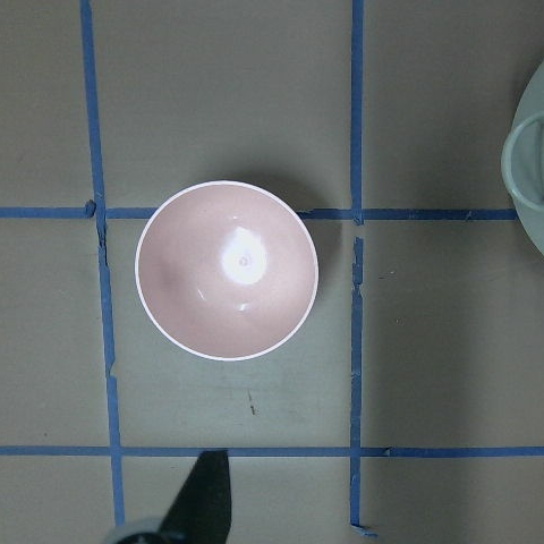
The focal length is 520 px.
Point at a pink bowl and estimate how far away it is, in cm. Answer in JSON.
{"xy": [227, 274], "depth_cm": 49.0}
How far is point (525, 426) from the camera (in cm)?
52.3
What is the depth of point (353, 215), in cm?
48.8
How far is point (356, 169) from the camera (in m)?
0.481
